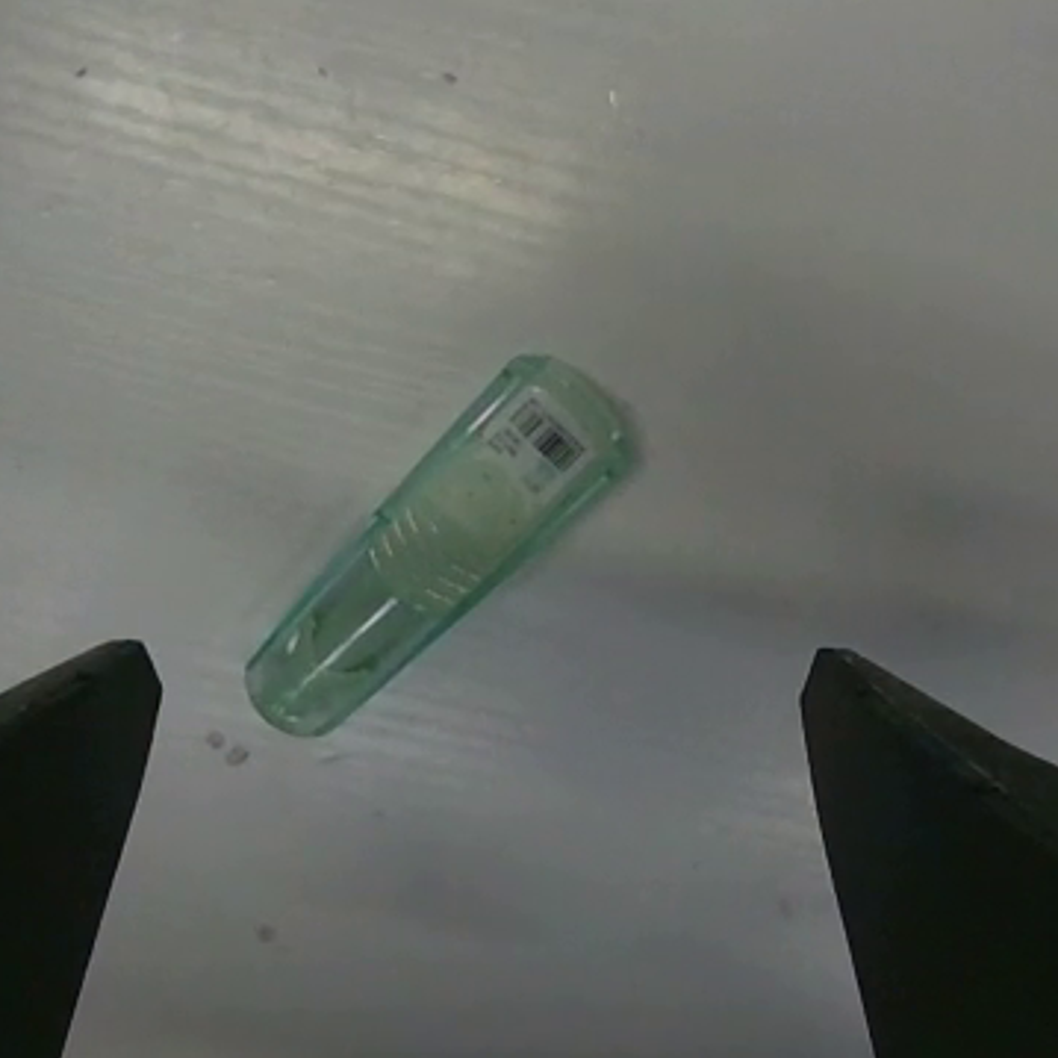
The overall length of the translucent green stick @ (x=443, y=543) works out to 9 cm.
